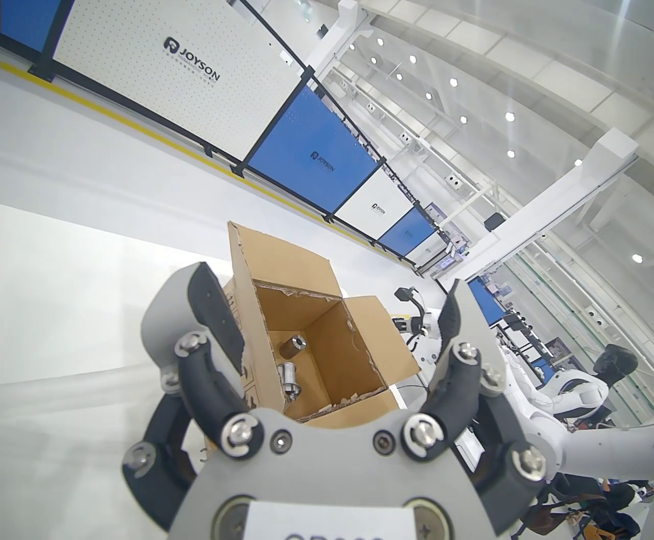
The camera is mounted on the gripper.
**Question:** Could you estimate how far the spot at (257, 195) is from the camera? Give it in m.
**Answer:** about 2.49 m

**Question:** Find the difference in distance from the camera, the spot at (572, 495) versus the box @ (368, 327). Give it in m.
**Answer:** about 1.00 m

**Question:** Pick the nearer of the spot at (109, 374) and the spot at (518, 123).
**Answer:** the spot at (109, 374)

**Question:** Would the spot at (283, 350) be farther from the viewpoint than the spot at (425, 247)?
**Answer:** no

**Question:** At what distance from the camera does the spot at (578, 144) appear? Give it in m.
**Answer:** about 4.21 m

